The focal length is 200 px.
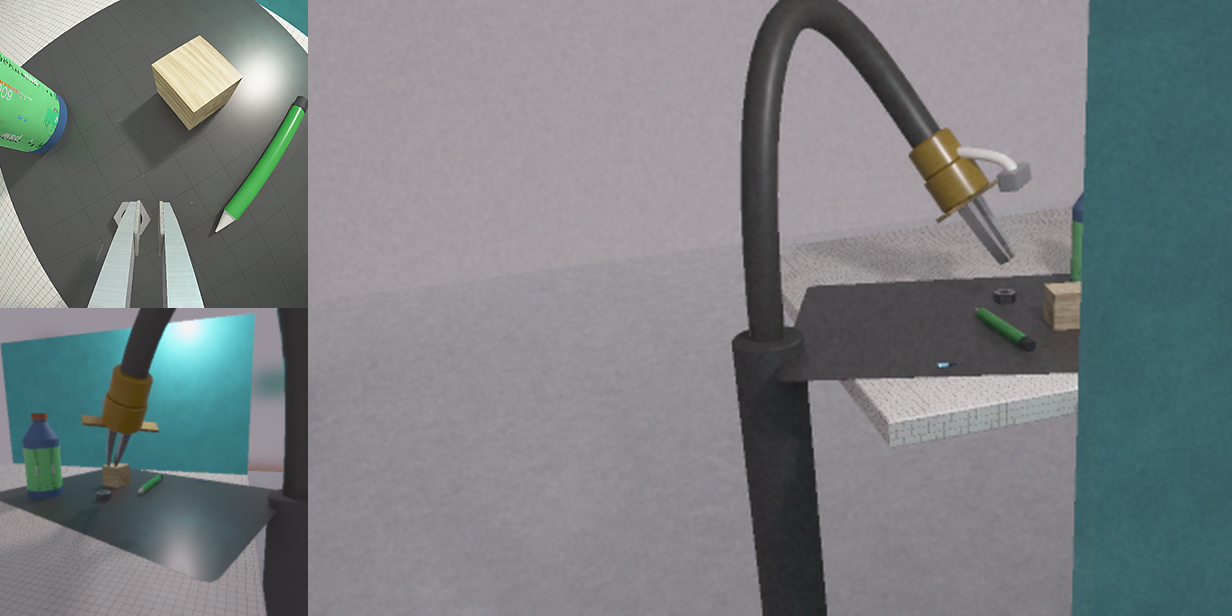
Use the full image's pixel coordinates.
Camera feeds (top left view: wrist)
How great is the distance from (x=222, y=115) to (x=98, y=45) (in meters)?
0.149

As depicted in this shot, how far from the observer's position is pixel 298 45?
0.164 meters

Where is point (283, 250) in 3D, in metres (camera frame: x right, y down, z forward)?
(0.120, 0.088, 0.140)

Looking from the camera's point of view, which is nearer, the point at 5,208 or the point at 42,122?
the point at 42,122

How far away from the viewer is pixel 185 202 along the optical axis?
0.157 metres

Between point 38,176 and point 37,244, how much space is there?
0.238 ft

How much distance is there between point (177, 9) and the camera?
185mm

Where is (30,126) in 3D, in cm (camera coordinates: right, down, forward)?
(-9.6, -2.2, 13.2)

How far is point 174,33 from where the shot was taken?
0.591 feet

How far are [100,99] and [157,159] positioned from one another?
0.259ft

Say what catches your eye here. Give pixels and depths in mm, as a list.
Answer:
- nut [144, 211]: 147 mm
- marker [265, 164]: 141 mm
- cube [195, 81]: 123 mm

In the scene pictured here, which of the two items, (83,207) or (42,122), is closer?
(42,122)

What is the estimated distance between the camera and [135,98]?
0.572ft

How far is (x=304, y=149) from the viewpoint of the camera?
5.91 inches

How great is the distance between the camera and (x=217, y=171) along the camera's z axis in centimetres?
15.8

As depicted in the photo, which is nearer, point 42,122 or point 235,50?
point 42,122

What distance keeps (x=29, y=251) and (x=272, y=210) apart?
0.244 metres

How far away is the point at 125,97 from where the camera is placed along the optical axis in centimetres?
17.5
